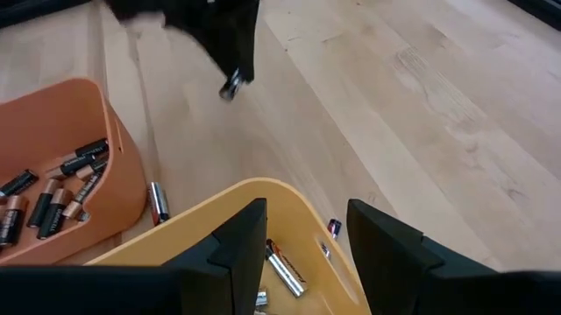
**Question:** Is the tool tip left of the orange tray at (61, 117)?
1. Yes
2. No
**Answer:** 2

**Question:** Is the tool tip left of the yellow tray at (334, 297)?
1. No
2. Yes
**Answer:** 2

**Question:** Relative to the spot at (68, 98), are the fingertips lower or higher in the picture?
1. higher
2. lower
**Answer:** 2

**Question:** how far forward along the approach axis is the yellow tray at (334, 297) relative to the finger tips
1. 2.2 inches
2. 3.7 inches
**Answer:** 1

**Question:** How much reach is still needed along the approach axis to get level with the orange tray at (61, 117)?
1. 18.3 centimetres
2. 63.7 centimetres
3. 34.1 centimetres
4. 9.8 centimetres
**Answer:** 1

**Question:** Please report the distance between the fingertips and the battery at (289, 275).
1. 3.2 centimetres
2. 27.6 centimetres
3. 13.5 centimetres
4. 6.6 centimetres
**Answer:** 3

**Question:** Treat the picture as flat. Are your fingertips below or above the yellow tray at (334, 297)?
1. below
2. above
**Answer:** 2

